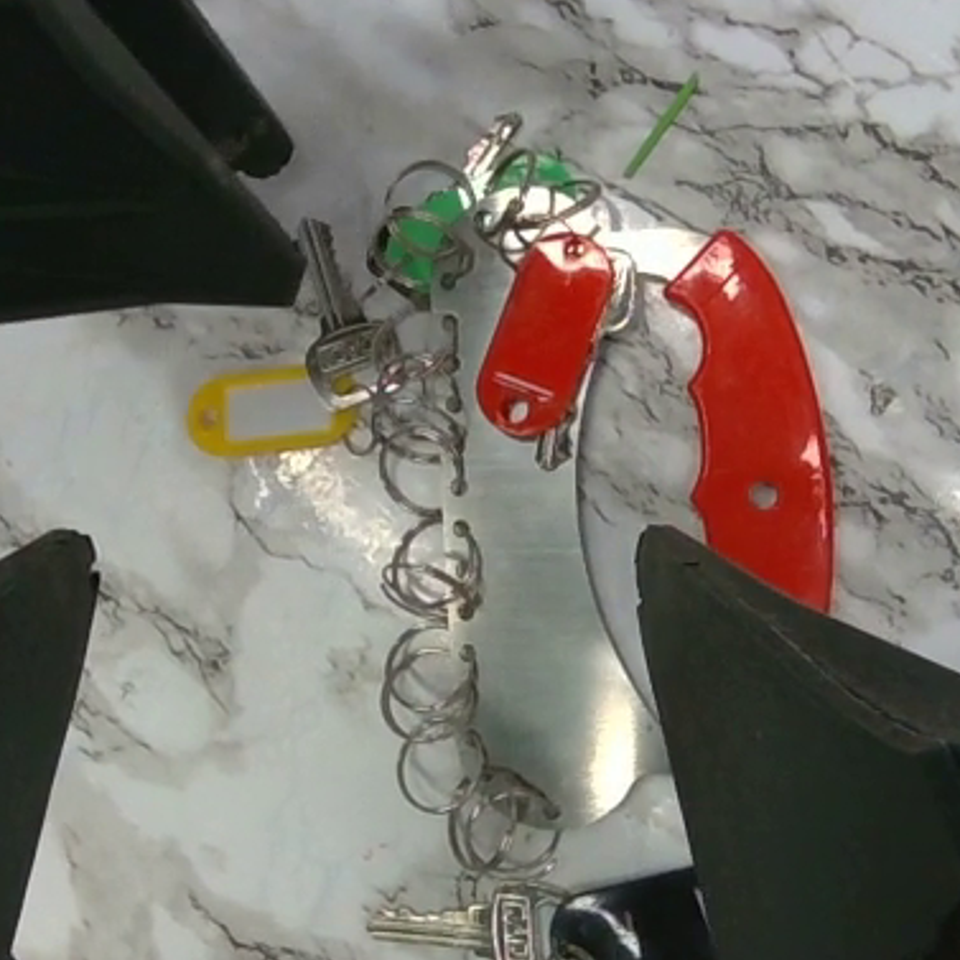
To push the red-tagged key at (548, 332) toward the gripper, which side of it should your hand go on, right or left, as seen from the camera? Right
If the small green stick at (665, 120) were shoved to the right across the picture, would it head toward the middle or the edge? The edge
